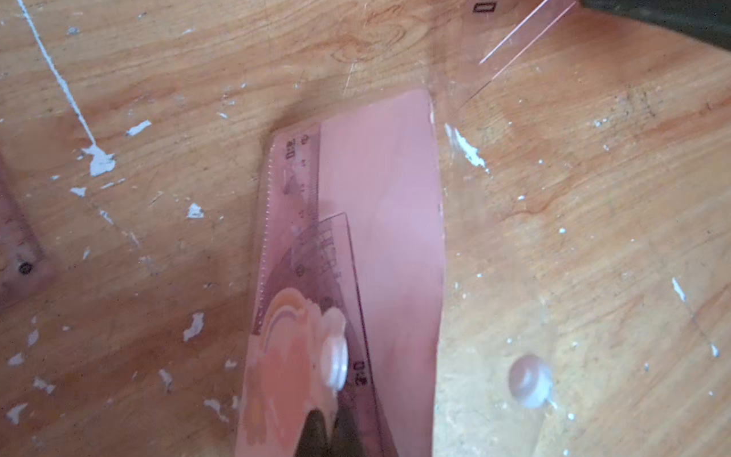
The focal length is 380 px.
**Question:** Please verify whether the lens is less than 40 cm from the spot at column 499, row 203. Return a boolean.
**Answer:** True

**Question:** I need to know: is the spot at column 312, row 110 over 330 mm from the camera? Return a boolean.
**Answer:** False

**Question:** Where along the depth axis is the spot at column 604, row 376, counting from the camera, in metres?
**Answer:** 0.205 m.

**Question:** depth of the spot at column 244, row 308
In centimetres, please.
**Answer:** 15.7 cm.

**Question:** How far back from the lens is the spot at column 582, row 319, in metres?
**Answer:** 0.207 m.

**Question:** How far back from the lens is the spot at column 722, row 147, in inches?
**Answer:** 10.6 in.

